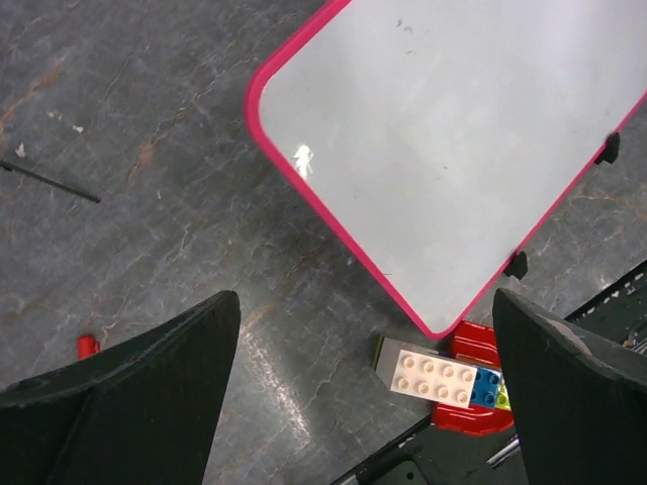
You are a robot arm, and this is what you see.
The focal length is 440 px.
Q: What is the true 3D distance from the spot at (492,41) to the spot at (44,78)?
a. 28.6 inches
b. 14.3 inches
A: b.
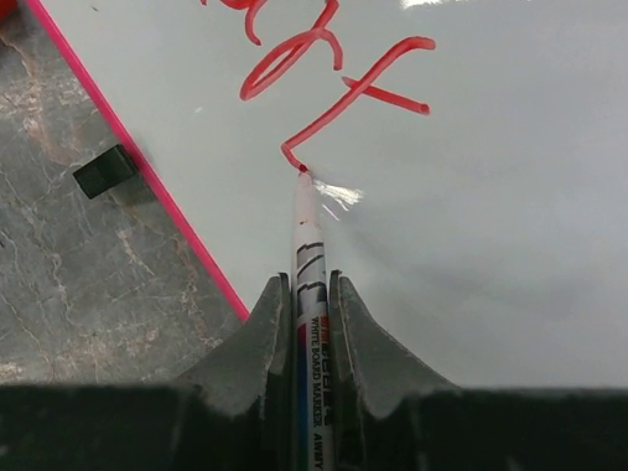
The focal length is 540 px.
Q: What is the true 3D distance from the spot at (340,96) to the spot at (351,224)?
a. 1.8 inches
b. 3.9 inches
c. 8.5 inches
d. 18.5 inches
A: a.
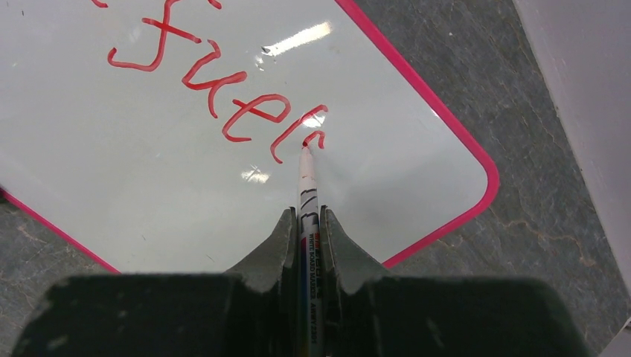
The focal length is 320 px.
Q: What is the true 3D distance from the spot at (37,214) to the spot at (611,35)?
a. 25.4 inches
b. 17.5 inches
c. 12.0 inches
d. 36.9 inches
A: a.
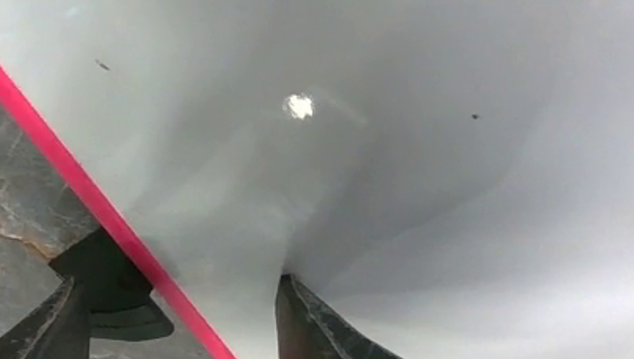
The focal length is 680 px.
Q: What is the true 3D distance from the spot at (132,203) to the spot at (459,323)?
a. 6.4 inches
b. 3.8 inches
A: b.
